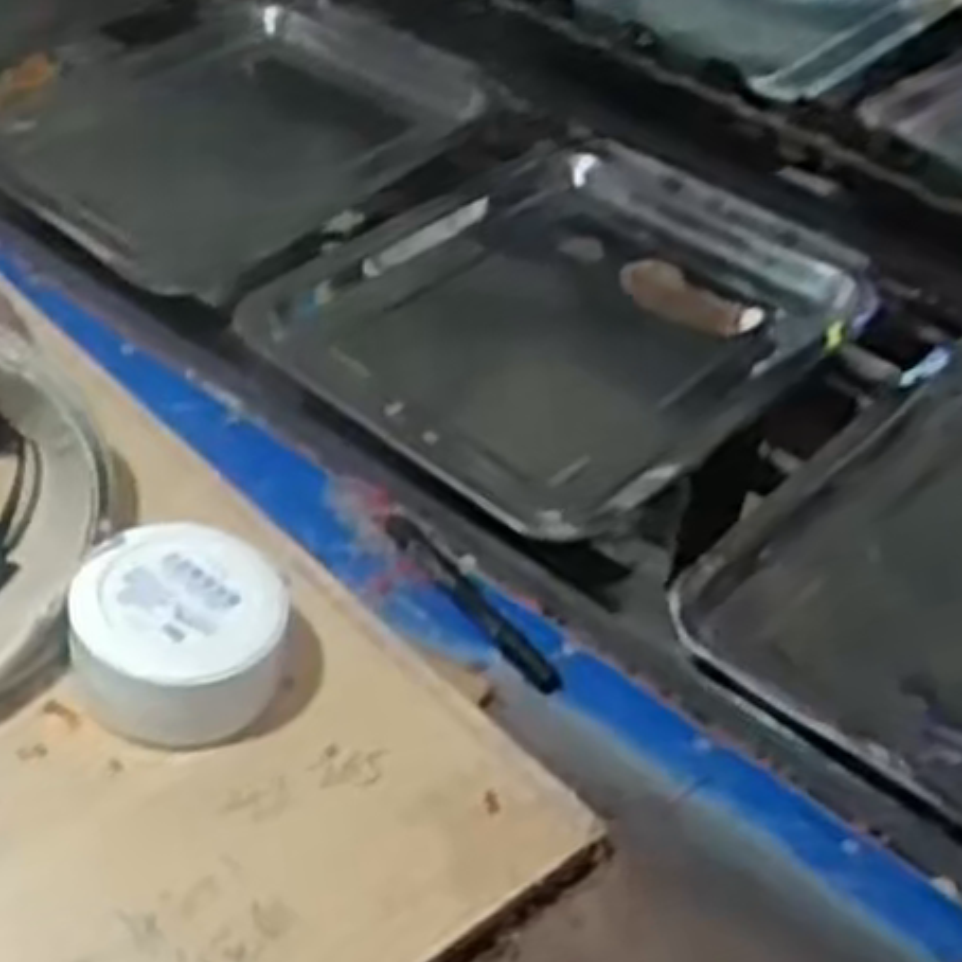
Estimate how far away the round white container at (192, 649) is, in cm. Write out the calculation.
Endpoints: (177, 522), (177, 749)
True size ≈ 10.9 cm
Size in the image = 749 - 522 = 227 px
Focal length ≈ 1600 px
Depth = focal length · true size / size in the image = 1600 · 10.9 / 227 = 76.8 cm
